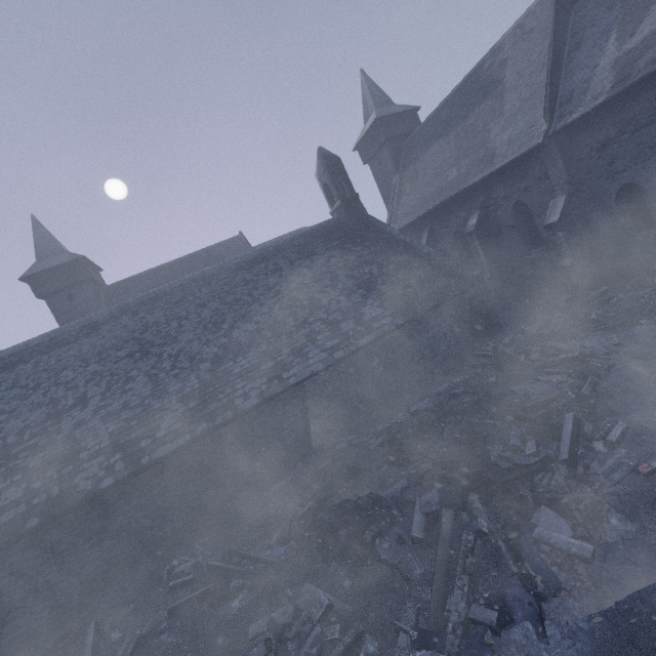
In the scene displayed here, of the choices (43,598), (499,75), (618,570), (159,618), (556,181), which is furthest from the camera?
(499,75)

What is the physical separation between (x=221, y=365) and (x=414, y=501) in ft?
28.1

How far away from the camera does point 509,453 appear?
732 centimetres

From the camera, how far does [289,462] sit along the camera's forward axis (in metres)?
12.0

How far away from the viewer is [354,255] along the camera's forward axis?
16969 millimetres

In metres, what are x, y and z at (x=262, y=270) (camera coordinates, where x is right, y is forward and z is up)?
(-3.35, 16.91, 2.99)

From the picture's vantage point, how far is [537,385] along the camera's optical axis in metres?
9.67

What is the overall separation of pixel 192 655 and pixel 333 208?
19.5 metres

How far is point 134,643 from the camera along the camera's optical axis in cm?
741

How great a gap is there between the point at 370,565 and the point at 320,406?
6456 mm

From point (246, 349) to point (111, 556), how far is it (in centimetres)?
772

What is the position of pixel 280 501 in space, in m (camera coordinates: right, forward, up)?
(-1.46, 10.08, -5.34)

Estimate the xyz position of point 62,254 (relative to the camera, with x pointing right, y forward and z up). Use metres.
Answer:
(-20.31, 25.05, 5.60)

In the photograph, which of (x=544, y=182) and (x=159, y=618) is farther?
(x=544, y=182)

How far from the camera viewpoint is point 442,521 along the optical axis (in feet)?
19.9

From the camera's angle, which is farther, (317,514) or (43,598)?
(43,598)

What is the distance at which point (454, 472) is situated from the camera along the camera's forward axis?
23.8ft

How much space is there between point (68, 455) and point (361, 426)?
32.6 feet

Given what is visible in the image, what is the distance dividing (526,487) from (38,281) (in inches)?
1230

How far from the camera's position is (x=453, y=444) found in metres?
8.46

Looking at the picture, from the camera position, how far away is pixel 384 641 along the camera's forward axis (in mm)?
5070

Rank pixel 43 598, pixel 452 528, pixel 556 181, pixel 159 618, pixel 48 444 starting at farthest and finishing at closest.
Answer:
pixel 556 181 → pixel 48 444 → pixel 43 598 → pixel 159 618 → pixel 452 528

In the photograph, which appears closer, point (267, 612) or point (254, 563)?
point (267, 612)
